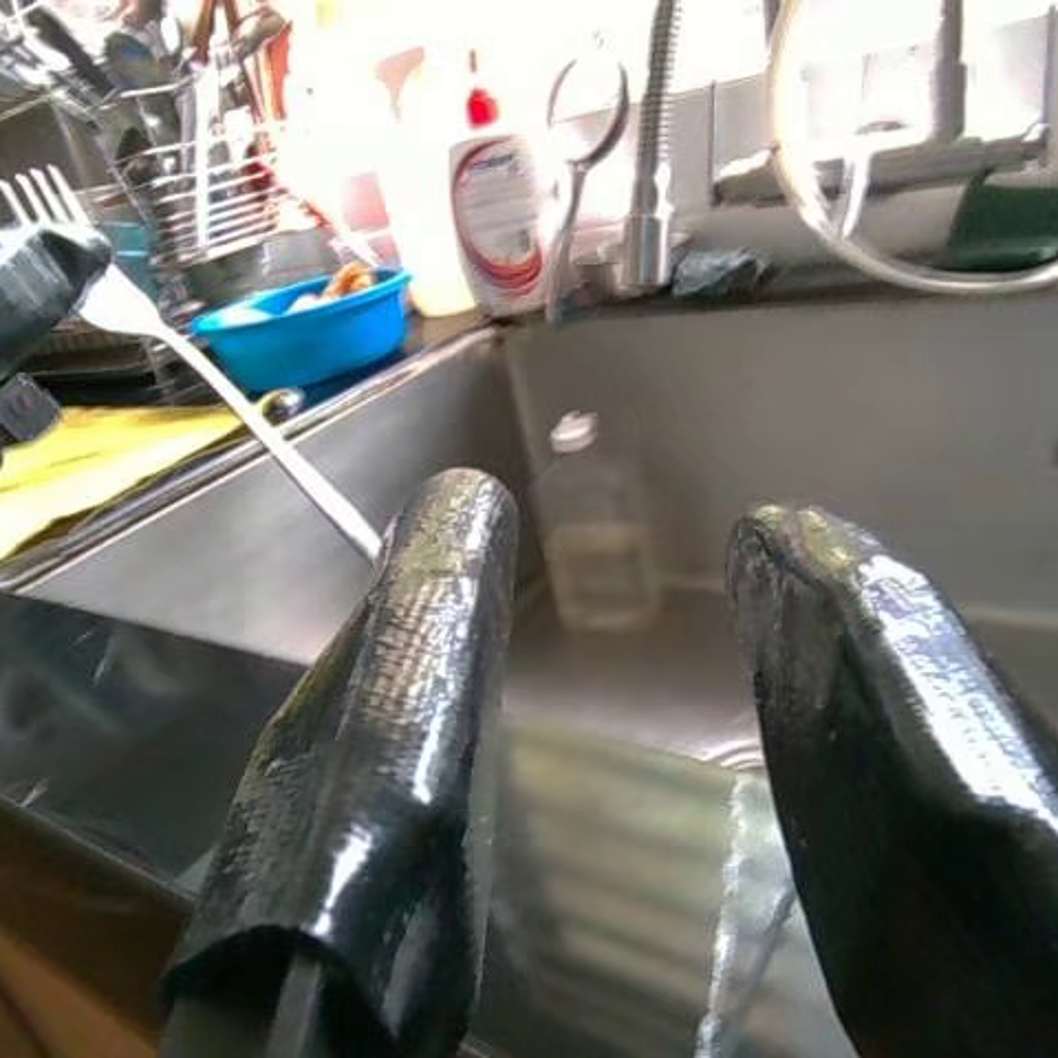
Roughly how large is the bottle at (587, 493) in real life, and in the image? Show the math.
True size ≈ 16.3 cm
Opposite edges: (572, 413), (613, 629)
Size in the image = √((613 - 572)² + (629 - 413)²) = 220 px
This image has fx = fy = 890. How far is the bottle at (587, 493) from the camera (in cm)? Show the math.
Depth = focal length · true size / size in the image = 890 · 16.3 / 220 = 65.9 cm
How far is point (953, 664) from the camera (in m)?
0.063
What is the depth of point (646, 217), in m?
0.410
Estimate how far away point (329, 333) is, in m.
0.587
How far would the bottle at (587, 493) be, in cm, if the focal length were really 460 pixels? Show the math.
Depth = focal length · true size / size in the image = 460 · 16.3 / 220 = 34.1 cm
